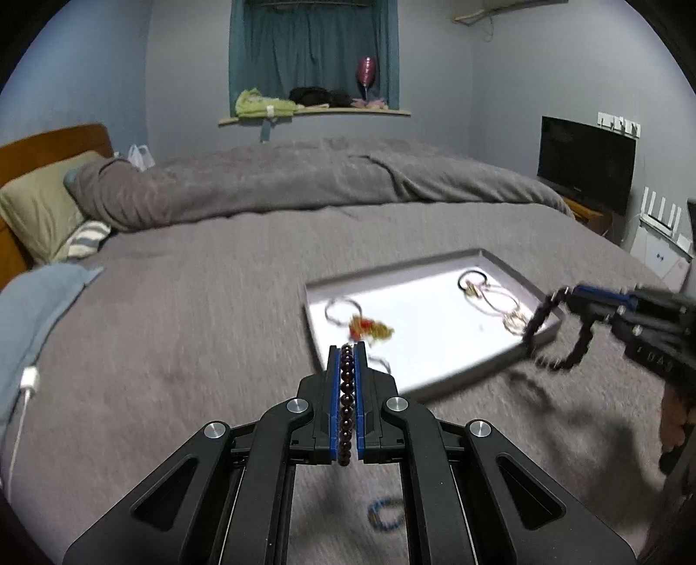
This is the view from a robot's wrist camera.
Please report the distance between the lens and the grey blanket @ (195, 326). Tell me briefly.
It's roughly 31.3cm from the lens.
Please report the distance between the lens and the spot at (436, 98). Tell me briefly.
It's roughly 188.6cm from the lens.
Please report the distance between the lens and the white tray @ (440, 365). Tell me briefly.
It's roughly 25.9cm from the lens.
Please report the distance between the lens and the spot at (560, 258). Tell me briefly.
It's roughly 43.7cm from the lens.
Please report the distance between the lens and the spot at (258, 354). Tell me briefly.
It's roughly 27.7cm from the lens.
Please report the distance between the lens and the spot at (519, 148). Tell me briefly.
It's roughly 158.5cm from the lens.
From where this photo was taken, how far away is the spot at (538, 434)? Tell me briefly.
The camera is 16.8cm from the spot at (538, 434).
